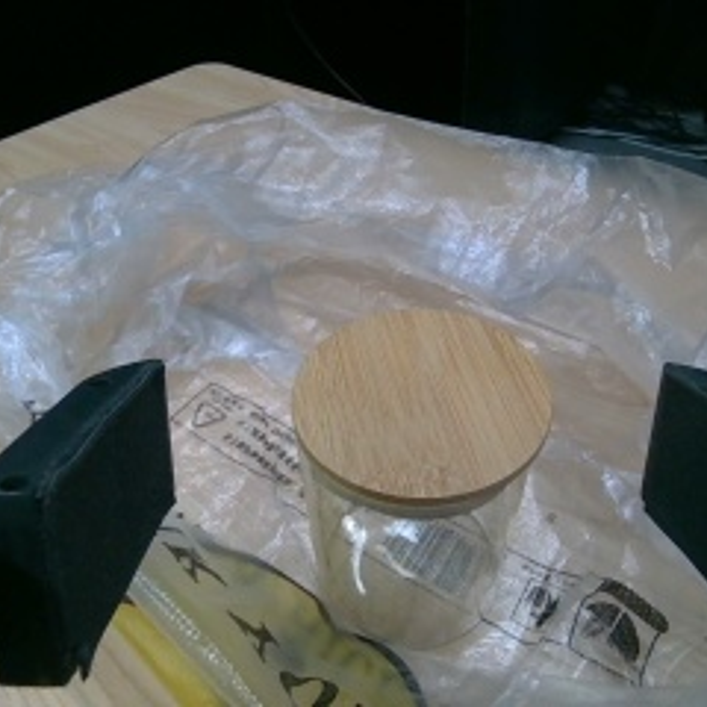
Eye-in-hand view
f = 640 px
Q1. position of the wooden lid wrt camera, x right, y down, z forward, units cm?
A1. (1.8, 1.0, 16.7)

